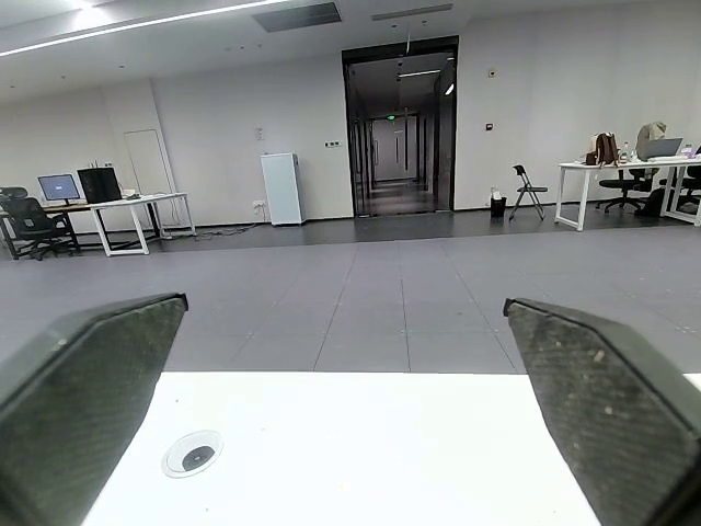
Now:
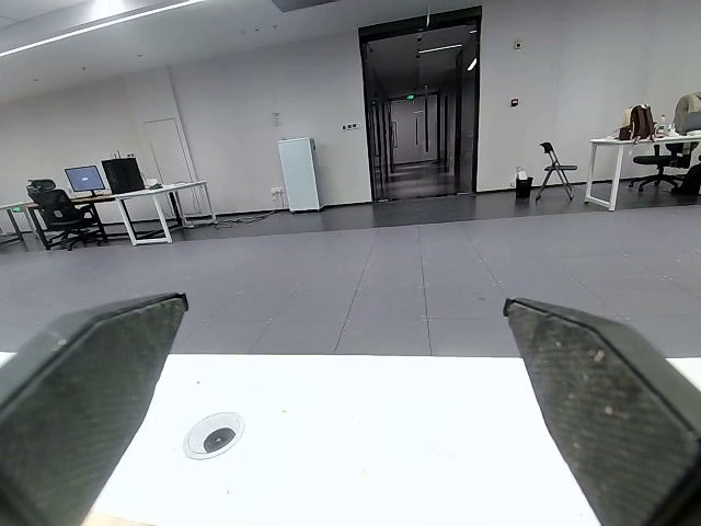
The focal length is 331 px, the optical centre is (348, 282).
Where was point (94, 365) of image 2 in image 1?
on the gripper
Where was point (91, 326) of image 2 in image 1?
on the gripper
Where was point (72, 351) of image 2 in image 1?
on the gripper
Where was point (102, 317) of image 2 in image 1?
on the gripper
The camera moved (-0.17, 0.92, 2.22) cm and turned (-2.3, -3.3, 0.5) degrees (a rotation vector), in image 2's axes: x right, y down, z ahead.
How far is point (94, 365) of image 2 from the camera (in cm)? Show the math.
In image 1: it moves with the camera, so can't triangulate
Depth by eye ≈ 6.5 cm
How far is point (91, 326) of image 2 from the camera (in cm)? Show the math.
In image 1: it moves with the camera, so can't triangulate
Depth by eye ≈ 6.4 cm
